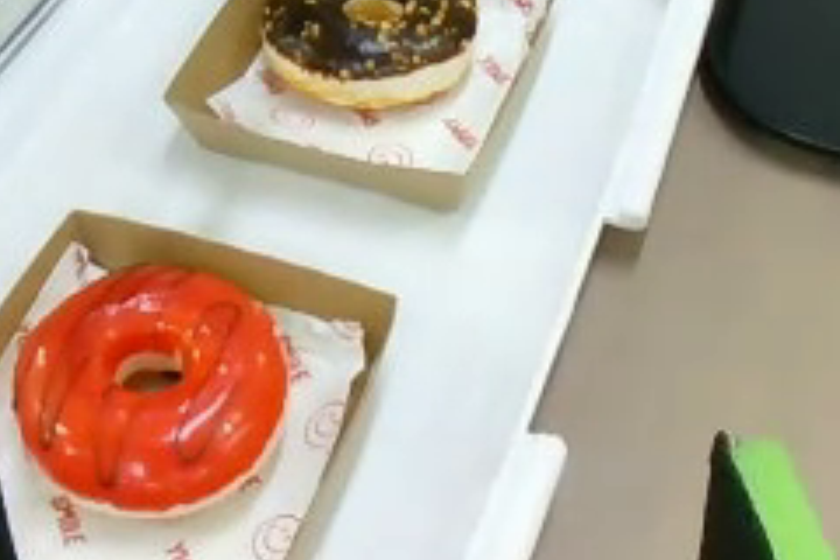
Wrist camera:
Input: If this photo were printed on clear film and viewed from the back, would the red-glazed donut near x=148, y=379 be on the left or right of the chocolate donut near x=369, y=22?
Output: right
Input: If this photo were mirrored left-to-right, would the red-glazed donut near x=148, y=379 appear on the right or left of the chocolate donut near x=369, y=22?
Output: right
